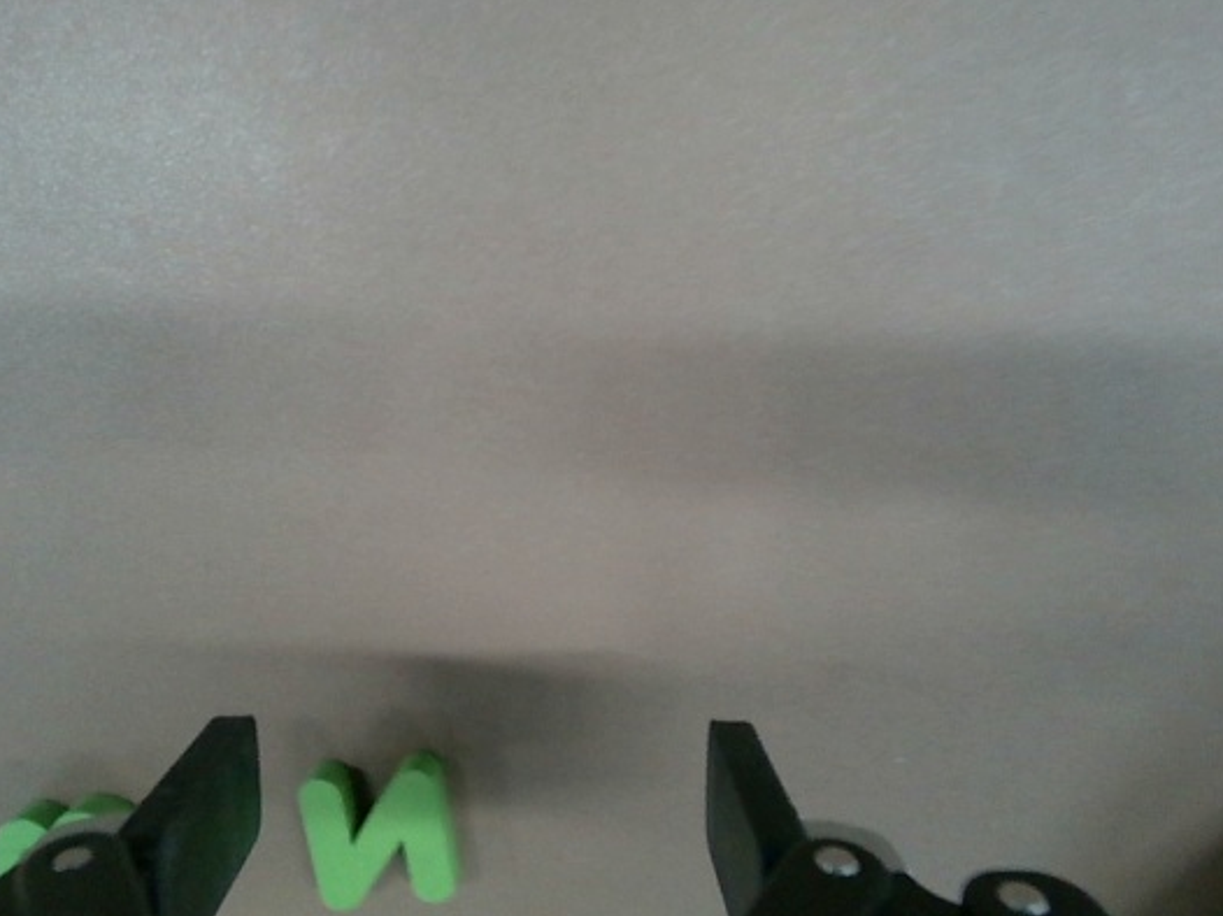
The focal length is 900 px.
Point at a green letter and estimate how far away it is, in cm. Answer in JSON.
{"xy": [408, 821], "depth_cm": 18.9}
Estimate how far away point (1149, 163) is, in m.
0.164
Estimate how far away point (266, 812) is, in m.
0.200
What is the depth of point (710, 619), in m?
0.186
